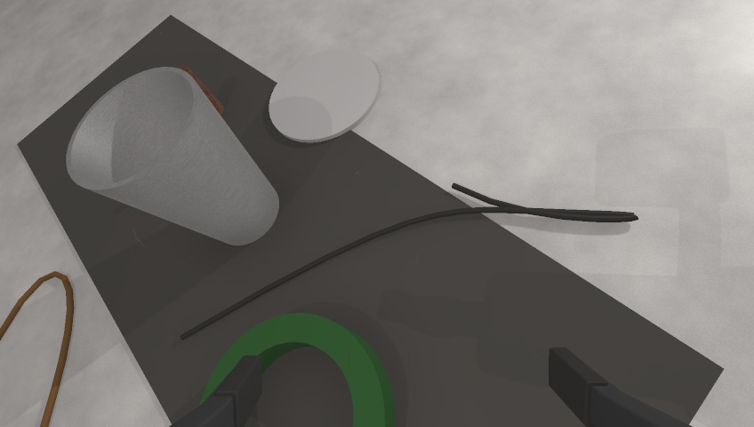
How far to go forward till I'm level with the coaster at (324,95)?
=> 19.4 centimeters
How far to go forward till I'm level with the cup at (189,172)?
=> 6.2 centimeters
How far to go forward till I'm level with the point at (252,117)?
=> 21.1 centimeters
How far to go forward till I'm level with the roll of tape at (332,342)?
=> 6.6 centimeters
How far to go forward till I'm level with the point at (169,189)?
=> 6.0 centimeters
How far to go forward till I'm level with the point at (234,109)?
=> 22.3 centimeters
